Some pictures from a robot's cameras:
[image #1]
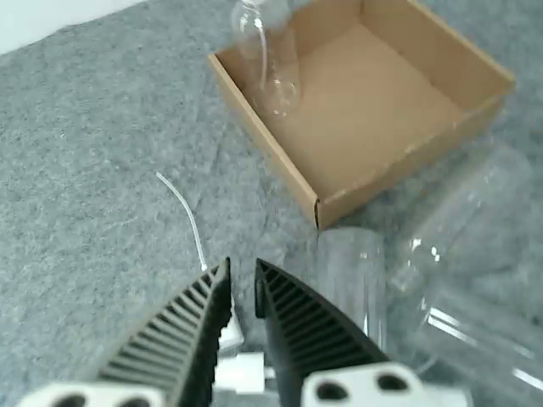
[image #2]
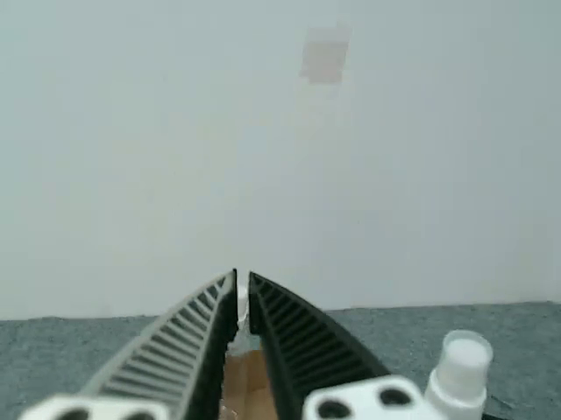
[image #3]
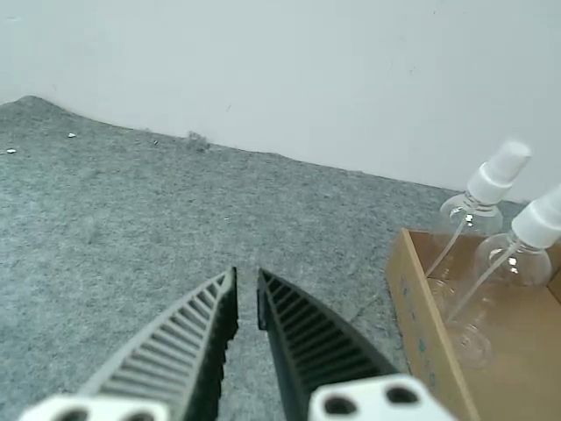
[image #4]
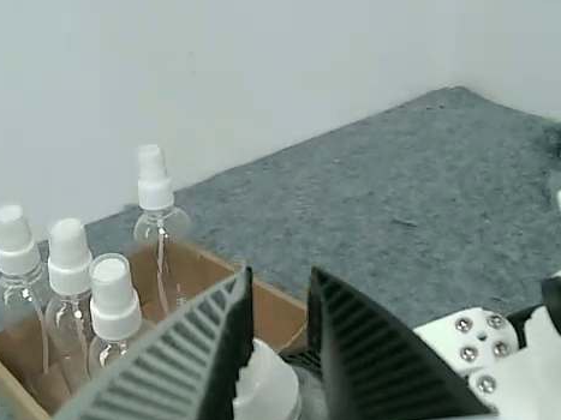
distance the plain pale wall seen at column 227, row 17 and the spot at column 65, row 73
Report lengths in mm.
168
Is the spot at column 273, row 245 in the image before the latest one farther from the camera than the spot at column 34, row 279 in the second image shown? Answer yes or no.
no
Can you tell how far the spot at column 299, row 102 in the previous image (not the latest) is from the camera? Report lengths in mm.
460
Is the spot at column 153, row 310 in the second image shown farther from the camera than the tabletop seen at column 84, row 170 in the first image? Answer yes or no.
yes
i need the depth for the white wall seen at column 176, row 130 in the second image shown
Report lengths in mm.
470
